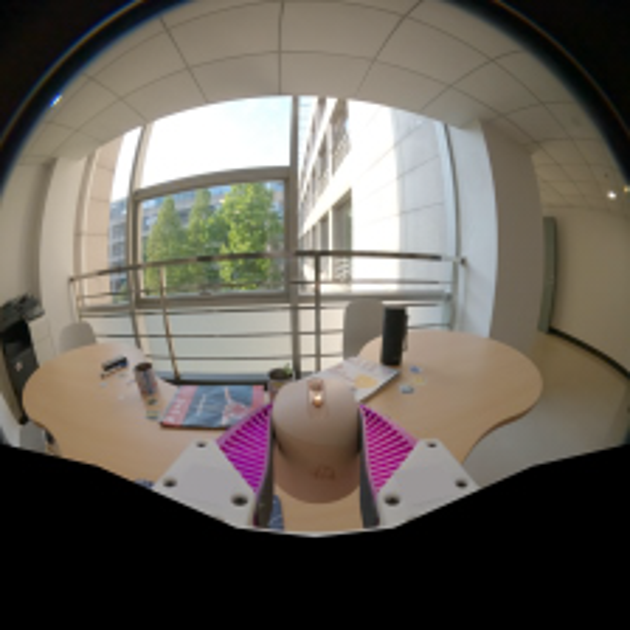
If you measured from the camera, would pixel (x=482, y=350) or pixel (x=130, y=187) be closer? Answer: pixel (x=482, y=350)
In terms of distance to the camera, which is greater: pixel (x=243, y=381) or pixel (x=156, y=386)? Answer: pixel (x=243, y=381)
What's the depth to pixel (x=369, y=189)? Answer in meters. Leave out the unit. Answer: 2.11
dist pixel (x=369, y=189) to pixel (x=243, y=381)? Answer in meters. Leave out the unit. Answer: 2.12
